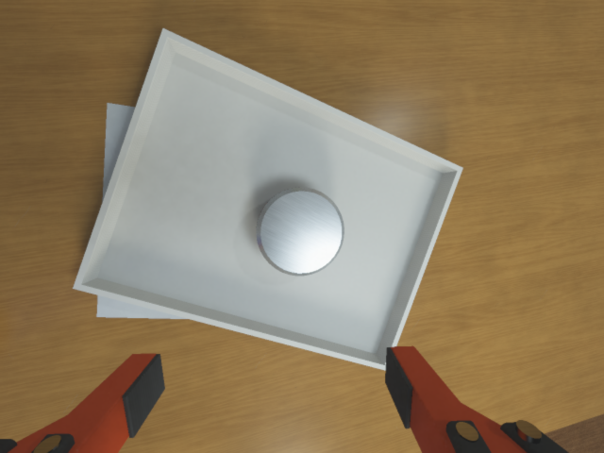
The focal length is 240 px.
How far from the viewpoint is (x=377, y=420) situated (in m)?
0.30

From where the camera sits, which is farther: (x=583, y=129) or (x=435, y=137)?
(x=583, y=129)

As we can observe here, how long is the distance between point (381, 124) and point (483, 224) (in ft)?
0.59

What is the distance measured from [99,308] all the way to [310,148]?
265mm

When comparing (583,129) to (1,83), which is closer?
(1,83)

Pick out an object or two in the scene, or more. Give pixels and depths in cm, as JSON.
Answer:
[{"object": "tray", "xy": [218, 189], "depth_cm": 24.6}, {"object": "can", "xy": [300, 231], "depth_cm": 22.8}]

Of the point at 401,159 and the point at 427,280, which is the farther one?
the point at 427,280

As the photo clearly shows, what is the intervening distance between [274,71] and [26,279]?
309 mm

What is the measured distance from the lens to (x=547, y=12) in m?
0.29

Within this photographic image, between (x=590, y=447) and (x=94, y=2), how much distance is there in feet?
9.50

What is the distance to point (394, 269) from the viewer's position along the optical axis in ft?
0.94

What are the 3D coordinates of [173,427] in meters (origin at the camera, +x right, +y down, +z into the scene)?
(-0.137, 0.214, 0.261)

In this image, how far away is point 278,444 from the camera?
28.2 centimetres

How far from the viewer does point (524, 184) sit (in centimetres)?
30.9

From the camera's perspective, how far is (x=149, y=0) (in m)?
0.23

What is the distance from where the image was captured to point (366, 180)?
0.890 feet

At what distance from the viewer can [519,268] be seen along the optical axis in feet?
1.04

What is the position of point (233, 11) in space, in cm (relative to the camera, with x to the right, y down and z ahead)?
(-6.7, -21.0, 23.9)
